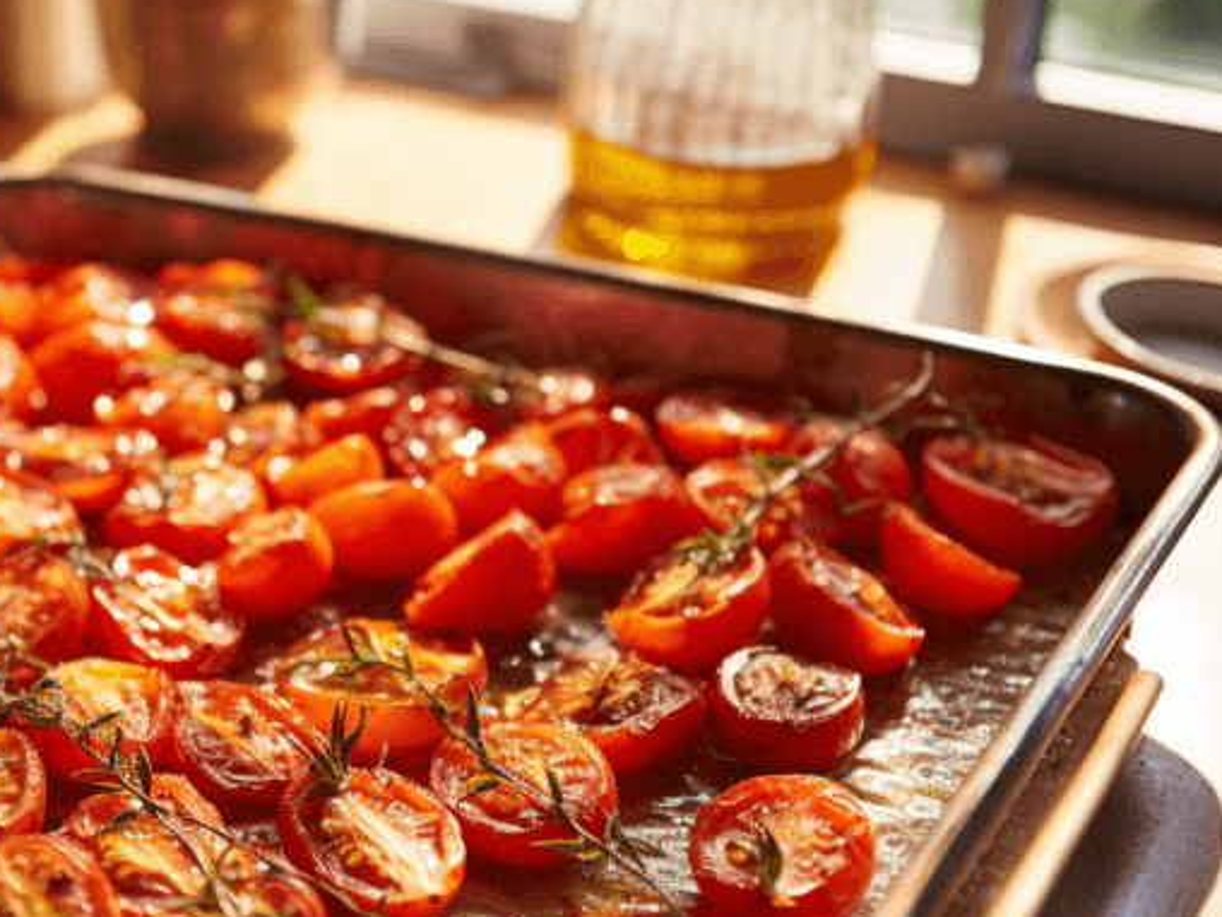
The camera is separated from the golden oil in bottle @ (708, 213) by 717 mm.
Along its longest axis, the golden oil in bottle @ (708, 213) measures 74 mm.
